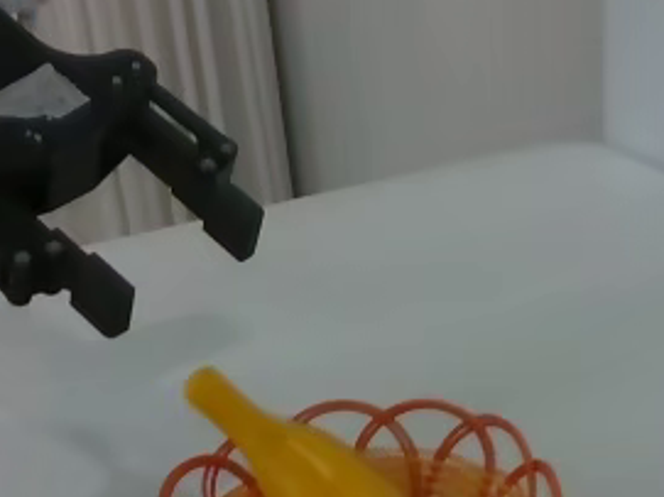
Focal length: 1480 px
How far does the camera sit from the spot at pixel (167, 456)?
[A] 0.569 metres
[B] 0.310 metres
[A] 0.569 metres
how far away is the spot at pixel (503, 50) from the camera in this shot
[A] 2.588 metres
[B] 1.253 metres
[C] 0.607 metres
[B] 1.253 metres
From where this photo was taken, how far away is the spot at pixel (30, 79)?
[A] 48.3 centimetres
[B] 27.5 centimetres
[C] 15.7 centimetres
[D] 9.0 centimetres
[A] 48.3 centimetres
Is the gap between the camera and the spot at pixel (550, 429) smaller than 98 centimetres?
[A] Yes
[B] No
[A] Yes
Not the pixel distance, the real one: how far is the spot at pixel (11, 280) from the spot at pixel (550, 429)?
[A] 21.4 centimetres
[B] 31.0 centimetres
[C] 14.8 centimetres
[A] 21.4 centimetres
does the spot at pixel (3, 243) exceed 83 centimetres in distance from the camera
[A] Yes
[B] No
[B] No
